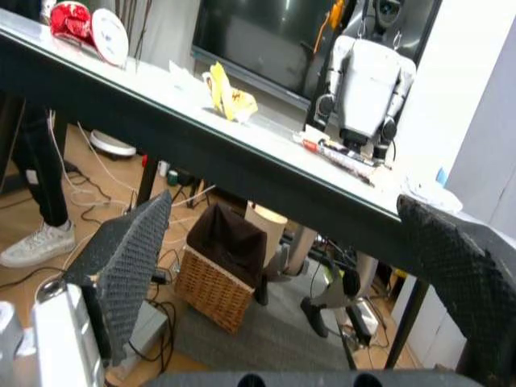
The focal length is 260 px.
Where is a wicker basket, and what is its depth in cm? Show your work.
Location: (205, 285)
Opposite edges: (197, 310), (224, 269)
Apparent span = sqrt((224 - 197)^2 + (310 - 269)^2) = 49 px
Physical span ≈ 18.4 cm
Distance from the camera = focal length * physical span / apparent span = 260 * 18.4 / 49 = 97.6 cm
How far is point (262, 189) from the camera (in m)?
0.29
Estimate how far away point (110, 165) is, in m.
2.19
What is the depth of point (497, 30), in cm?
225.5
